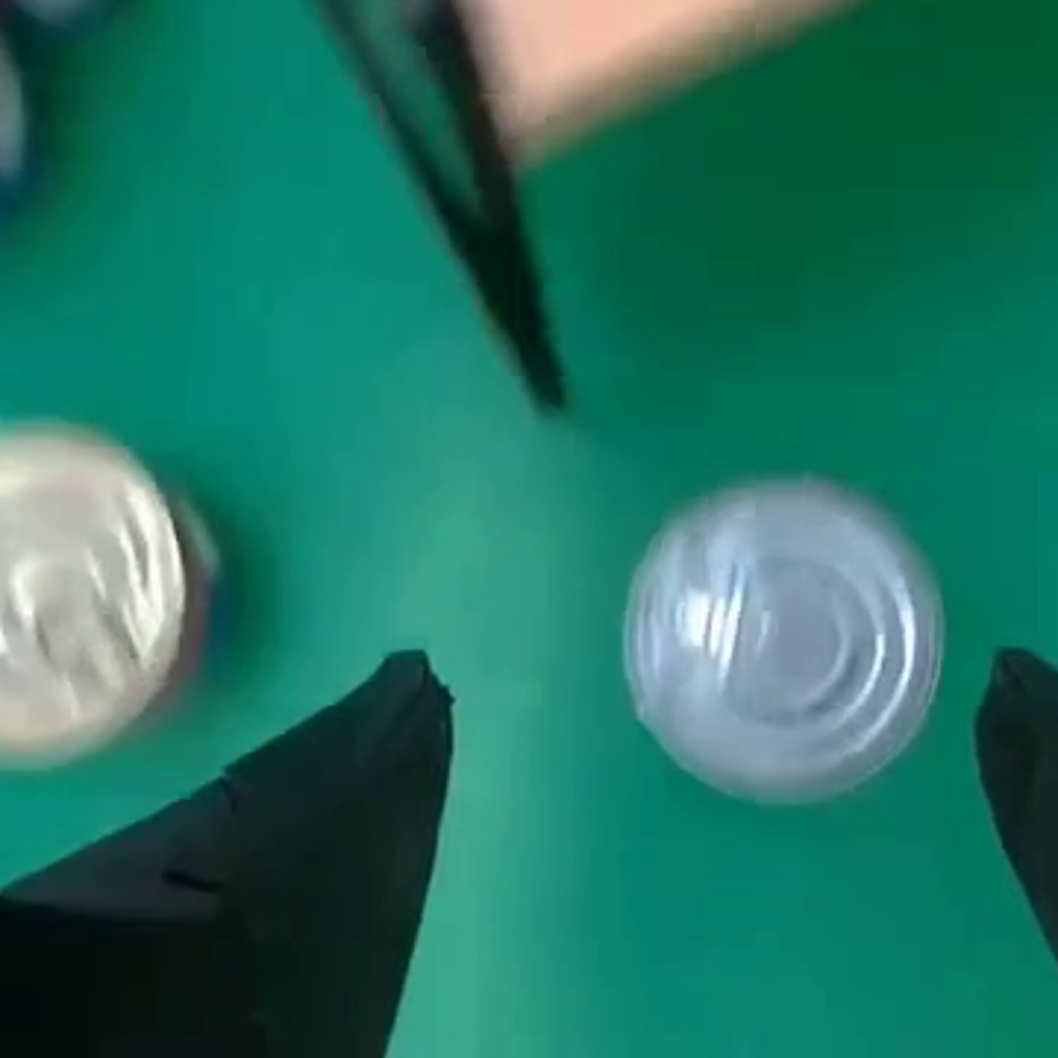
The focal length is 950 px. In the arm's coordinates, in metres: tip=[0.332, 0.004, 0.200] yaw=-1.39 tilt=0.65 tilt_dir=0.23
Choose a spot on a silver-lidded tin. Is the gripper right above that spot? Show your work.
Silver-lidded tin: at (789, 639)
Spot straight below the gripper: (684, 776)
Gap right in the image ≈ 0.029 m
Gap up in the image ≈ 0.035 m
Image right, in the arm's axes = (cos(yaw), sin(yaw)) = (cos(-1.39), sin(-1.39)) = (0.180, -0.984)
Image up, in the arm's axes = (-sin(yaw), cos(yaw)) = (0.984, 0.180)
Move = gap right × image right + gap up × image up = 0.029 × (0.180, -0.984) + 0.035 × (0.984, 0.180) = (0.040, -0.022) m
Goal = tip + move = (0.332, 0.004) + (0.040, -0.022) = (0.372, -0.018) m
Length of the move = √(0.040² + (-0.022)²) = 0.046 m
Lined up (within 0.02 m)? 0.046 ≥ 0.02, so no
